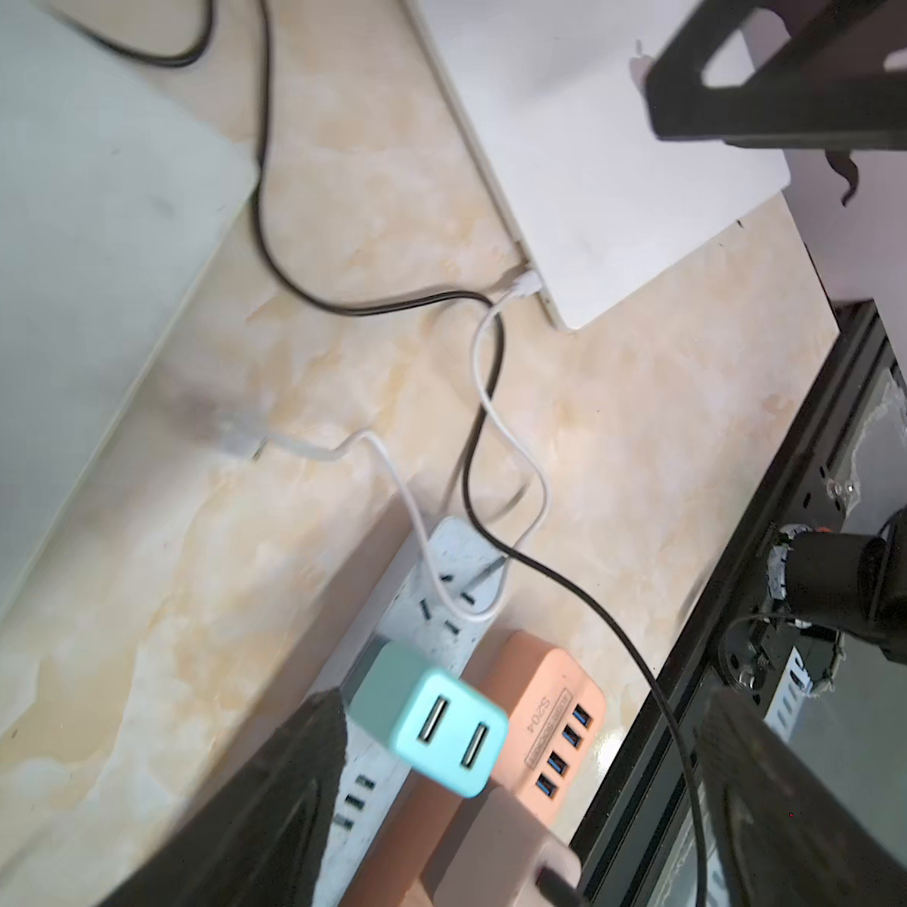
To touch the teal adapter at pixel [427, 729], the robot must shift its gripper 1 inch left, 2 inches down and 2 inches forward.
